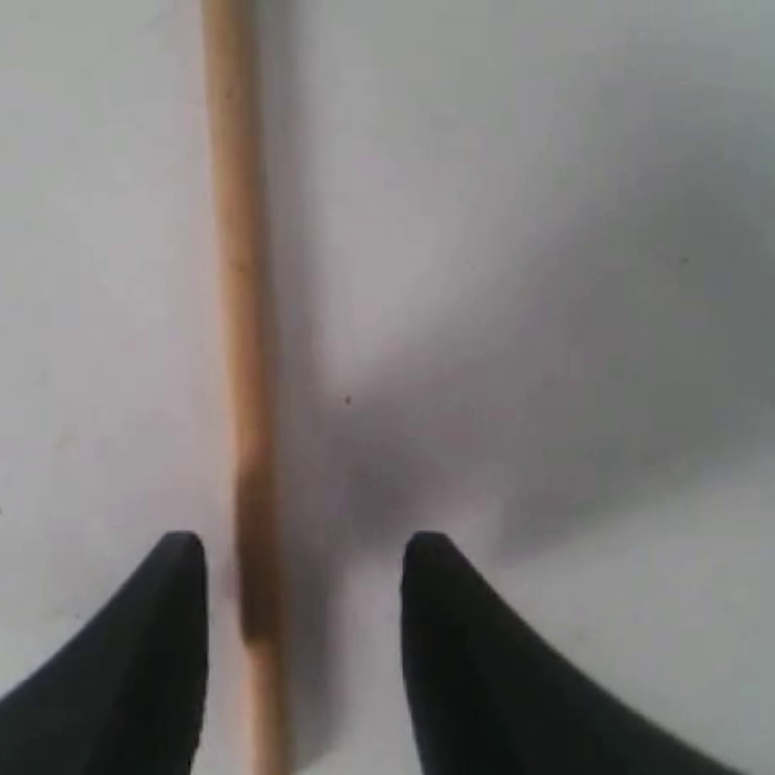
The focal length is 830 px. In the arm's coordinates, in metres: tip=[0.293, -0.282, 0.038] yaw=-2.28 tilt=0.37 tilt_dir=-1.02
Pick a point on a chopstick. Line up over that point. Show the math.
Chopstick: pixel (233, 306)
Where the gripper would land: (295, 569)
Error right in the image ≈ -0.010 m
Error up in the image ≈ 0.041 m
Image right, in the arm's axes = (cos(yaw), sin(yaw)) = (cos(-2.28), sin(-2.28)) = (-0.651, -0.759)
Image up, in the arm's axes = (-sin(yaw), cos(yaw)) = (0.759, -0.651)
Move = error right · image right + error up · image up = -0.010 · (-0.651, -0.759) + 0.041 · (0.759, -0.651) = (0.038, -0.019) m
Target = tip + move = (0.293, -0.282) + (0.038, -0.019) = (0.331, -0.301) m
Distance to move = √(0.038² + (-0.019)²) = 0.042 m
Lined up already (within 0.02 m)? 0.042 ≥ 0.02, so no
